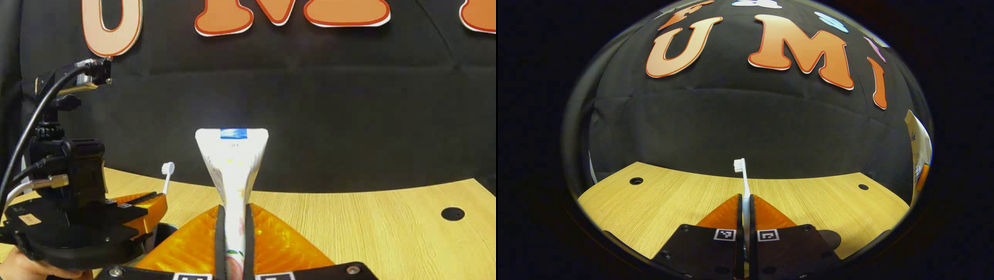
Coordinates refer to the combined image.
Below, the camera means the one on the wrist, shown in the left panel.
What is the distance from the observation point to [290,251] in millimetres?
99

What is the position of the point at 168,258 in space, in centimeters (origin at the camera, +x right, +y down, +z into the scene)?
(-3.2, 5.8, 9.0)

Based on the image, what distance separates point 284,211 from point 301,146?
0.153 meters

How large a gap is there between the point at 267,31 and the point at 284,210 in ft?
1.272

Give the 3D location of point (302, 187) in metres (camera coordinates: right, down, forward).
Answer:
(0.121, 0.122, 0.533)

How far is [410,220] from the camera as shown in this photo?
14.34 inches

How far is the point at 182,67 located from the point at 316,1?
304 millimetres

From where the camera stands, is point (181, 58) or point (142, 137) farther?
point (142, 137)

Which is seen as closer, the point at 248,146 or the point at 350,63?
the point at 248,146

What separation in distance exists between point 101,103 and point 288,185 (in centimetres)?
56.1

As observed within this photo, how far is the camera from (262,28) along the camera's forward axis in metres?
0.392

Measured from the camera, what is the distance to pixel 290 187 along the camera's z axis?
1.778ft

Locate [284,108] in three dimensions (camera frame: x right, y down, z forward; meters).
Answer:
(0.069, -0.066, 0.454)

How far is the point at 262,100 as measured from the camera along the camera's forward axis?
0.460 m

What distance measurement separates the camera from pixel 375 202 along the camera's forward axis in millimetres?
452

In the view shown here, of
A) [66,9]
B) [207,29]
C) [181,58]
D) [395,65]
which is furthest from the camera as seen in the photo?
[66,9]

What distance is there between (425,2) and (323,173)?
0.423 metres

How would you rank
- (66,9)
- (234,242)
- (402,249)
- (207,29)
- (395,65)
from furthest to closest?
(66,9)
(207,29)
(395,65)
(402,249)
(234,242)

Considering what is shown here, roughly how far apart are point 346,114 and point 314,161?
0.414 ft

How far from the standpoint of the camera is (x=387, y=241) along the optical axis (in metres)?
0.330

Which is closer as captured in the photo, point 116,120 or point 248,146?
point 248,146

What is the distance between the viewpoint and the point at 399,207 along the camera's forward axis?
16.18 inches

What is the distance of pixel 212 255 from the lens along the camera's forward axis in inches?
3.79
